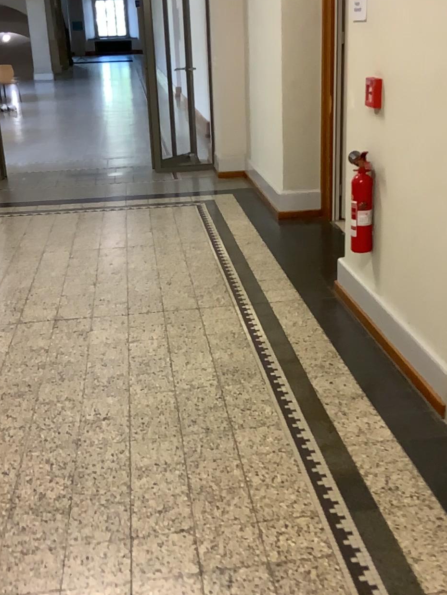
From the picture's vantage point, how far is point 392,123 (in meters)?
3.48

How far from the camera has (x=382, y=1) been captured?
348cm

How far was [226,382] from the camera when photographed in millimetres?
3460

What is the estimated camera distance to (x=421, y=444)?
287cm

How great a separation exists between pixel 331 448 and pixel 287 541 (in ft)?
1.89

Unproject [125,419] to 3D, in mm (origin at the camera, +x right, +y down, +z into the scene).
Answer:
(-401, 499, 3166)

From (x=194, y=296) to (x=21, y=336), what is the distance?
103 centimetres

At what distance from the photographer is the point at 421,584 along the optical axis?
2.16 m

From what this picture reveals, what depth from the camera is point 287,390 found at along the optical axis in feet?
11.1

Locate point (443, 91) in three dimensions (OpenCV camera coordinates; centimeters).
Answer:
(83, -78, 287)

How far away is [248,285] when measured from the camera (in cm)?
465

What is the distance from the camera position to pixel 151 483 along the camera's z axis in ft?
8.89

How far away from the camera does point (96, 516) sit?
8.34 ft

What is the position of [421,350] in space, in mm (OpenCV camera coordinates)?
(859, 230, 3316)

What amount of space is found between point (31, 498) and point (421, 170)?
198 centimetres
